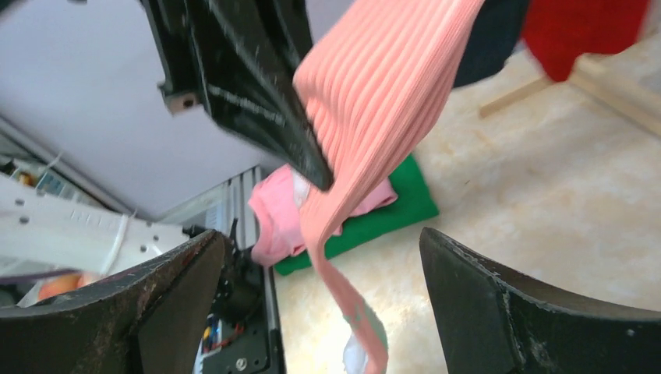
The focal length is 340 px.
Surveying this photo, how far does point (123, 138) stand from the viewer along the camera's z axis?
24.09 inches

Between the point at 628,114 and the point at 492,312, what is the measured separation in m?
0.503

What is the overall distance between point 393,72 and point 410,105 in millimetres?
12

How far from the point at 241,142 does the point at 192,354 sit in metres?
0.599

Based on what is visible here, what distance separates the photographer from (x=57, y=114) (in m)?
0.558

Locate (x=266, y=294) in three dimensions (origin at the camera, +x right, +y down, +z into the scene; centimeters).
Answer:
(-9.4, 15.5, 49.7)

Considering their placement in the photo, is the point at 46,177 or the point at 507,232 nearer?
the point at 507,232

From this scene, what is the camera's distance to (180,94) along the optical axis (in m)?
0.175

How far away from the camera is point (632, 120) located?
0.427 meters

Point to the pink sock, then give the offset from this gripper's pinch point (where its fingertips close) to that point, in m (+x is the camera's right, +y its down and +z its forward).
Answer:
(374, 109), offset (0.019, -0.047, -0.036)

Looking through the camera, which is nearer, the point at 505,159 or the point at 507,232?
the point at 507,232

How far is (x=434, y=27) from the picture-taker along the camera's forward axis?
0.322 ft

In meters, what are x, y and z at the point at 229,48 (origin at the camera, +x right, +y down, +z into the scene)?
(-0.047, -0.065, 0.156)

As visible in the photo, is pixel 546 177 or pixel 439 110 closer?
pixel 439 110

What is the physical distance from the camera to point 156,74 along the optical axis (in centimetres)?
55.3

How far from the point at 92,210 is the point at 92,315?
348 millimetres

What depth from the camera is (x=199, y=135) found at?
25.28 inches

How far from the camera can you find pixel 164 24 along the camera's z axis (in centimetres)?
15.4
